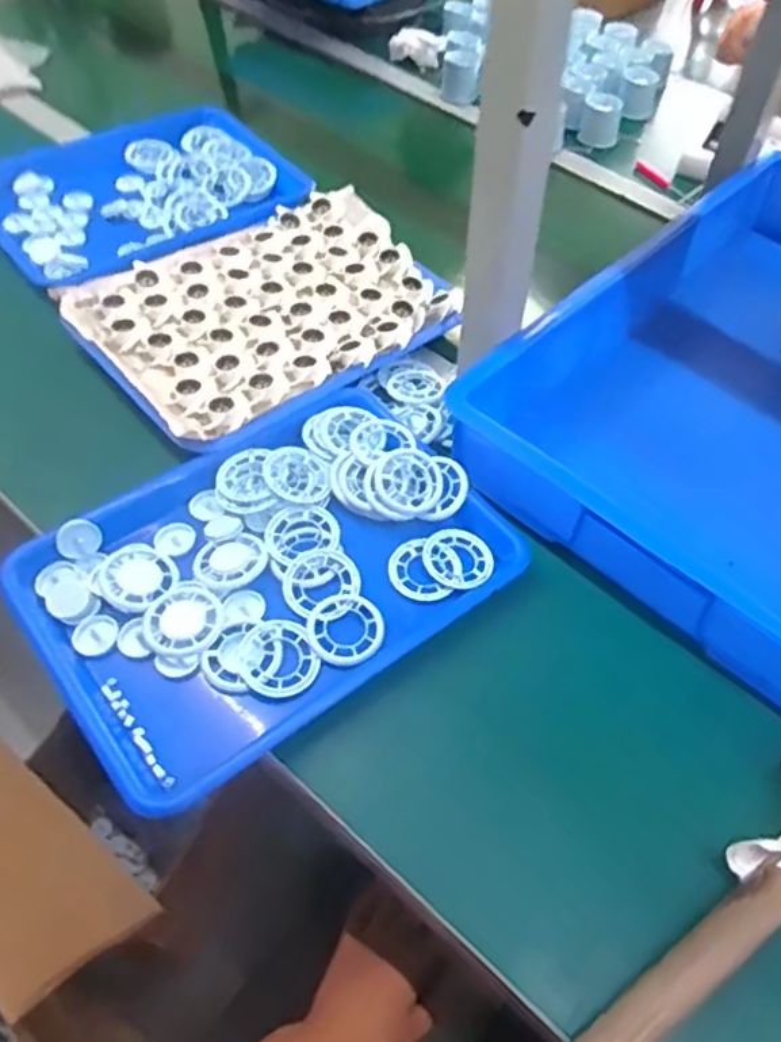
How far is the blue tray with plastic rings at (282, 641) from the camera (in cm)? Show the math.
Endpoints: (69, 716), (464, 469)
True size ~ 36.2 cm
Size in the image = sqrt((464 - 69)**2 + (716 - 469)**2) = 466 px
Focal length ~ 770 px
Distance = focal length * true size / size in the image = 770 * 36.2 / 466 = 59.8 cm
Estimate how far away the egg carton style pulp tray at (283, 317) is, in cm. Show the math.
Endpoints: (114, 381), (405, 244)
True size ~ 32.0 cm
Size in the image = sqrt((405 - 114)**2 + (381 - 244)**2) = 322 px
Distance = focal length * true size / size in the image = 770 * 32.0 / 322 = 76.5 cm
